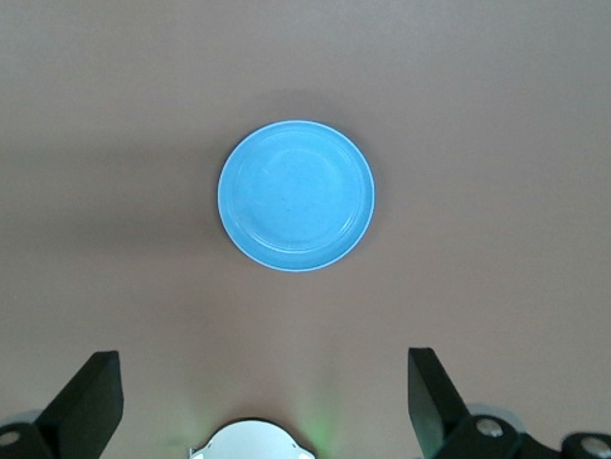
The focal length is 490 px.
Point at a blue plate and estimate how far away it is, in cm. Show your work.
Position in the image: (297, 184)
Edge pixels: (218, 196), (373, 196)
Apparent size = 373 - 218 = 155 px
Physical size ≈ 19.5 cm
Depth = focal length × physical size / apparent size = 490 × 19.5 / 155 = 61.6 cm
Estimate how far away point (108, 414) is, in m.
0.139
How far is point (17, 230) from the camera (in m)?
0.642
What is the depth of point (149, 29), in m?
0.585
